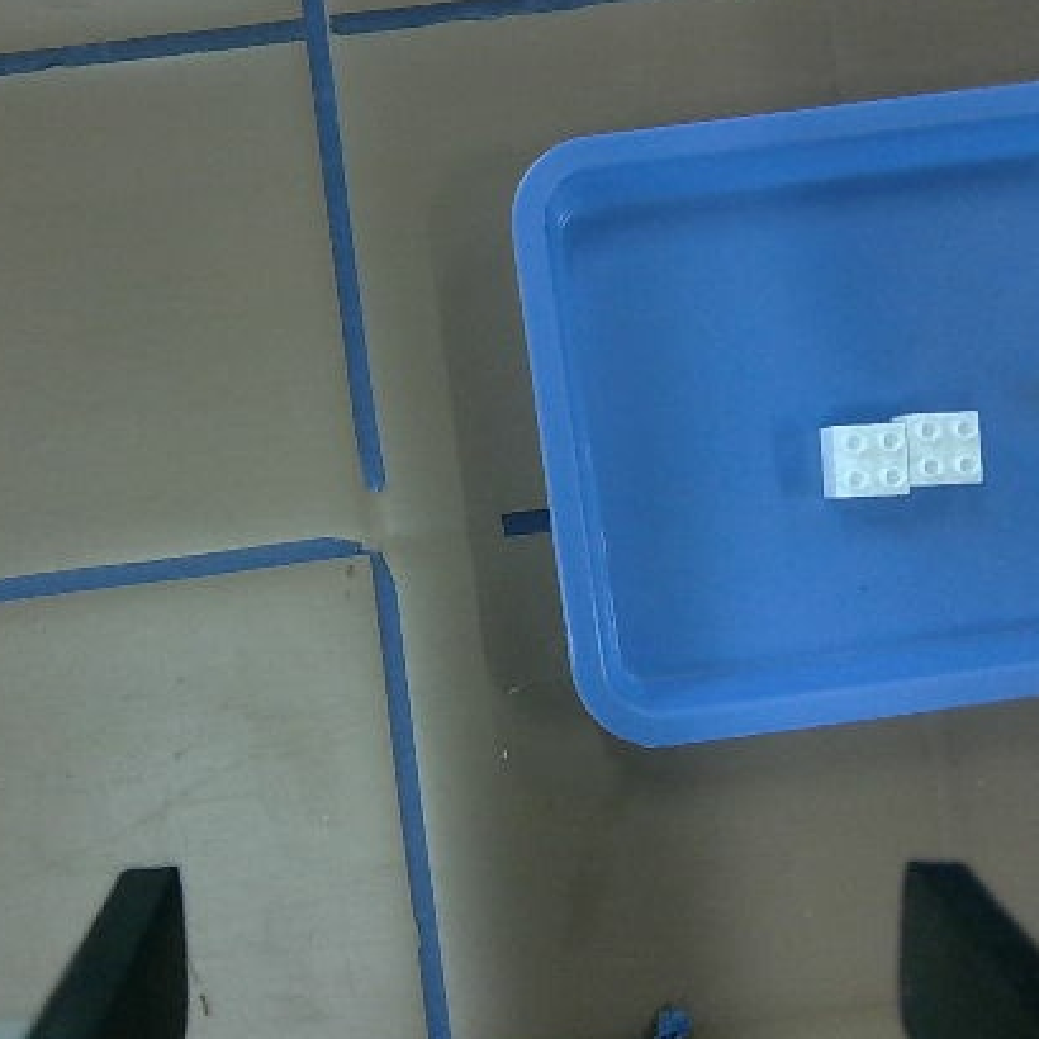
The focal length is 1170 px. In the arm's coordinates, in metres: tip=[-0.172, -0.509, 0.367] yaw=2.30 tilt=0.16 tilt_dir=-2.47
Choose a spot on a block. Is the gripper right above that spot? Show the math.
Block: at (865, 457)
Spot straight below the gripper: (479, 623)
Offset right in the image ≈ 0.170 m
Offset up in the image ≈ 0.073 m
Image right, in the arm's axes = (cos(yaw), sin(yaw)) = (cos(2.30), sin(2.30)) = (-0.666, 0.746)
Image up, in the arm's axes = (-sin(yaw), cos(yaw)) = (-0.746, -0.666)
Move = offset right · image right + offset up · image up = 0.170 · (-0.666, 0.746) + 0.073 · (-0.746, -0.666) = (-0.168, 0.078) m
New position = tip + move = (-0.172, -0.509) + (-0.168, 0.078) = (-0.340, -0.431) m
Length of the move = √((-0.168)² + 0.078²) = 0.185 m
Lined up (within 0.02 m)? 0.185 ≥ 0.02, so no
